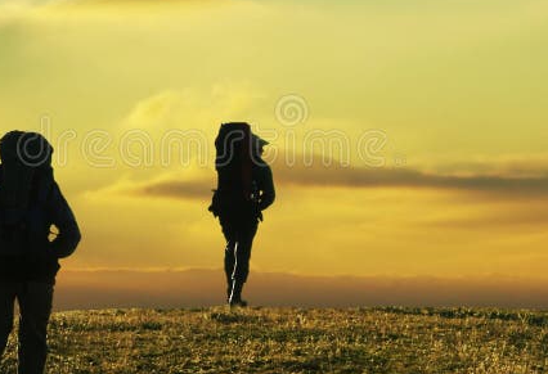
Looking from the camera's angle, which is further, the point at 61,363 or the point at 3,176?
the point at 61,363

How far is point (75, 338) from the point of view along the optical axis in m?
23.4

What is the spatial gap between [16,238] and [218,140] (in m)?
13.8

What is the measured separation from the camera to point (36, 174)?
1558 centimetres

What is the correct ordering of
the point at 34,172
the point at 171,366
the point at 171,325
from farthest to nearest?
the point at 171,325
the point at 171,366
the point at 34,172

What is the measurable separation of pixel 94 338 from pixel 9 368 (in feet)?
11.4

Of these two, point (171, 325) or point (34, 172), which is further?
point (171, 325)

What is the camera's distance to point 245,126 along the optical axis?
28.7 meters

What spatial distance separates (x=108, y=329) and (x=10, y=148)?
9958 mm

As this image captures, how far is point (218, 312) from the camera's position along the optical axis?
27161 mm

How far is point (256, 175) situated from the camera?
28.6 metres

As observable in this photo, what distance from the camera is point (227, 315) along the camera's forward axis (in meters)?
26.6

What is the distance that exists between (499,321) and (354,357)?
710 cm

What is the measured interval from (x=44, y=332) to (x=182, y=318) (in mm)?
10237

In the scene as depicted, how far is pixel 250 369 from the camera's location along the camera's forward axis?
67.5ft

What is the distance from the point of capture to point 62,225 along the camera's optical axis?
15795mm

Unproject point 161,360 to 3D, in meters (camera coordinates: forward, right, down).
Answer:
(21.08, -2.04, 3.13)

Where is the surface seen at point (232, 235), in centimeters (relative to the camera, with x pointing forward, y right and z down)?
(2881, -104, 121)

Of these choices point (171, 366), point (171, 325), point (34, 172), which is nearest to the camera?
point (34, 172)

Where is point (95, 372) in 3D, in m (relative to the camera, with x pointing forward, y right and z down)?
(20.20, -3.09, 3.21)

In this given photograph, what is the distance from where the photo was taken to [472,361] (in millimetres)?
22394

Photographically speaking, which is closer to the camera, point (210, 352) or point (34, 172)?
point (34, 172)

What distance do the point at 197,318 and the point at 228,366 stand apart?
224 inches
